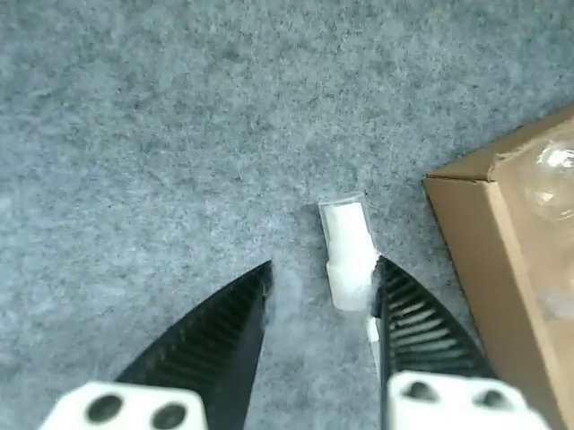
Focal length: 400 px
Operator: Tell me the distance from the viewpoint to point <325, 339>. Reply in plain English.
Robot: The depth is 16.8 centimeters.
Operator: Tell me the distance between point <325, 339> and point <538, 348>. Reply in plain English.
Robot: I'd say 7.7 centimeters.
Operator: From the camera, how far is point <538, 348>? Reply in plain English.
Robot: 14.3 centimeters from the camera.
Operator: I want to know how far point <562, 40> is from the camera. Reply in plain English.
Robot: Around 17.9 centimeters.
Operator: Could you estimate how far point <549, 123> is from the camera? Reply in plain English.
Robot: About 15.2 centimeters.
